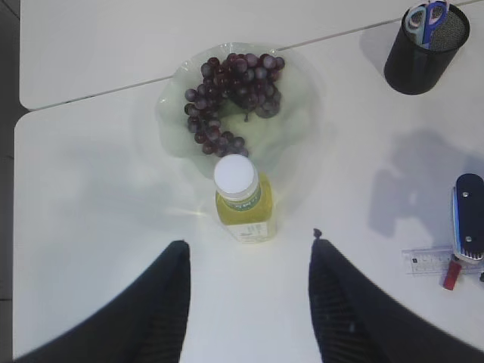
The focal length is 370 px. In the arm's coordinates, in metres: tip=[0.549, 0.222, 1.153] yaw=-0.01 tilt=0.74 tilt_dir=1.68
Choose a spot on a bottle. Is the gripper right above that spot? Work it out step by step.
Bottle: at (244, 193)
Where the gripper would land: (276, 301)
Error right in the picture ~ -0.023 m
Error up in the picture ~ 0.086 m
Picture right, in the arm's axes = (cos(yaw), sin(yaw)) = (cos(-0.01), sin(-0.01)) = (1.000, -0.010)
Picture up, in the arm's axes = (-sin(yaw), cos(yaw)) = (0.010, 1.000)
Move = error right * picture right + error up * picture up = -0.023 * (1.000, -0.010) + 0.086 * (0.010, 1.000) = (-0.022, 0.086) m
Target = tip + move = (0.549, 0.222) + (-0.022, 0.086) = (0.527, 0.308) m
Distance to move = sqrt((-0.022)**2 + 0.086**2) = 0.089 m
Lined up (within 0.02 m)? 0.089 >= 0.02, so no
